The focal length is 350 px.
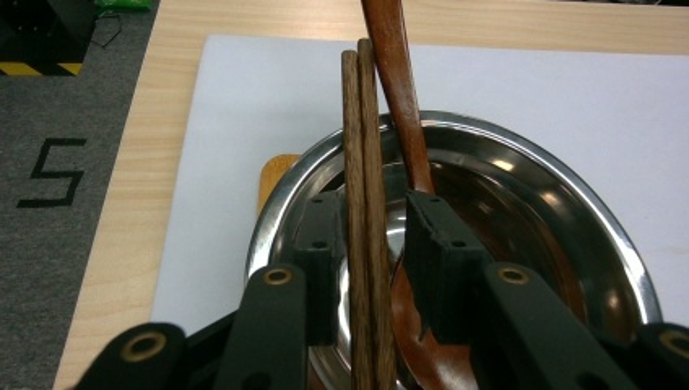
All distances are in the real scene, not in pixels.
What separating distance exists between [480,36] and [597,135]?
0.120m

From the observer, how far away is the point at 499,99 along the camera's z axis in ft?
0.734

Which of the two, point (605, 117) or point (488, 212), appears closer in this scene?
point (488, 212)

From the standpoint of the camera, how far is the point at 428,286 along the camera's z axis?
0.274ft

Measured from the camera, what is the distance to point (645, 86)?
0.241m

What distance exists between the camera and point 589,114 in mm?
225

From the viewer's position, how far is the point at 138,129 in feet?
0.698

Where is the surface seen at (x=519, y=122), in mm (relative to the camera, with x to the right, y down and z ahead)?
(109, -45, 217)

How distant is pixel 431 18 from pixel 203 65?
18.4 cm

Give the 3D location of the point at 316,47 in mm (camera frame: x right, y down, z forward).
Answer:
(-18, -97, 230)

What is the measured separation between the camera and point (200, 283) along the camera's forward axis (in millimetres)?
155

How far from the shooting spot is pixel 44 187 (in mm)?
857

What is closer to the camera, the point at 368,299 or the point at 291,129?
the point at 368,299

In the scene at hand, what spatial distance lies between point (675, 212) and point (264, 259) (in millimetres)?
228

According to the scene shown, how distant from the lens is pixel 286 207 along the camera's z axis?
121 mm

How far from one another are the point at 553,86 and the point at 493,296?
8.70 inches

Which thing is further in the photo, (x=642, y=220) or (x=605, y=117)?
(x=605, y=117)

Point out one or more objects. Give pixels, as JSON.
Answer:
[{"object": "chopsticks", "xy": [363, 147]}]
